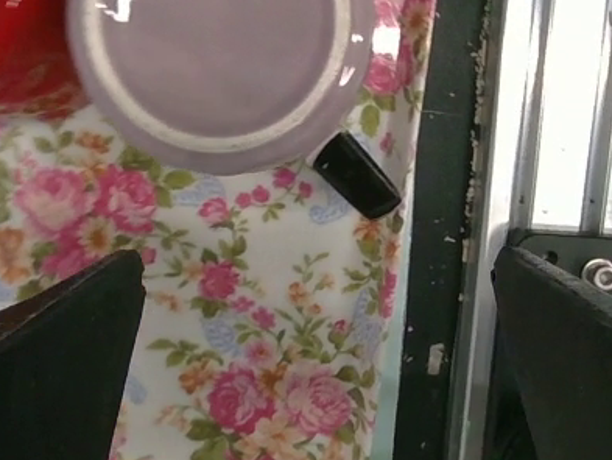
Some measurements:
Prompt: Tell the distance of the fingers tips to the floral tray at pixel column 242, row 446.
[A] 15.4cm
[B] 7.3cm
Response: A

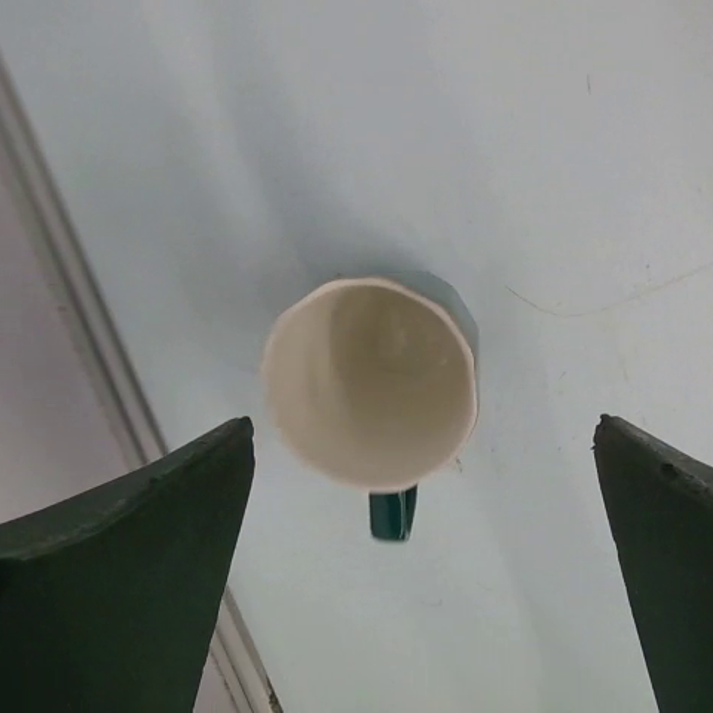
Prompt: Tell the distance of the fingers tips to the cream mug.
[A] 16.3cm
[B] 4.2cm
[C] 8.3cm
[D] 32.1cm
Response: A

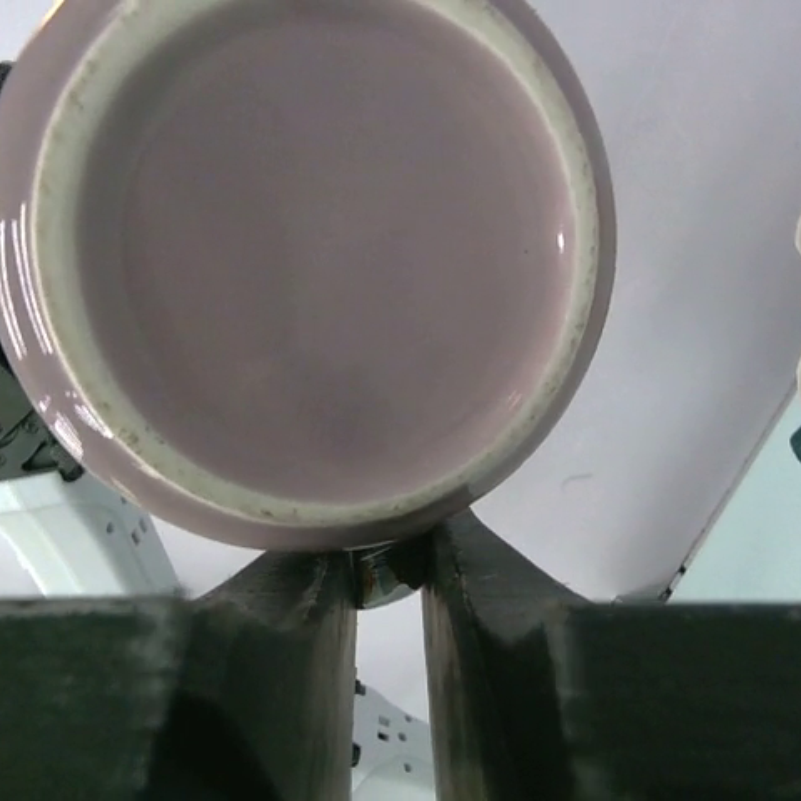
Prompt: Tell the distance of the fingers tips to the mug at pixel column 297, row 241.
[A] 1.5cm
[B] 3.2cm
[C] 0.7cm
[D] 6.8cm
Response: D

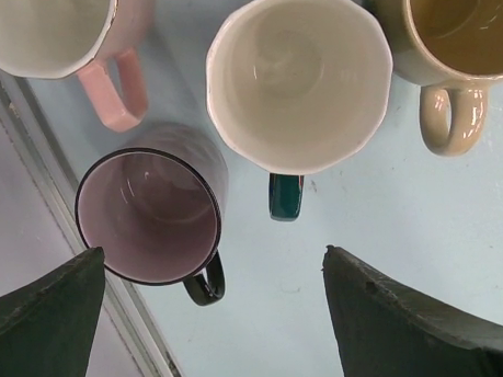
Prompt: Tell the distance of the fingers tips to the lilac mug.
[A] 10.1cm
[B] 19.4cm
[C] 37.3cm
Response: B

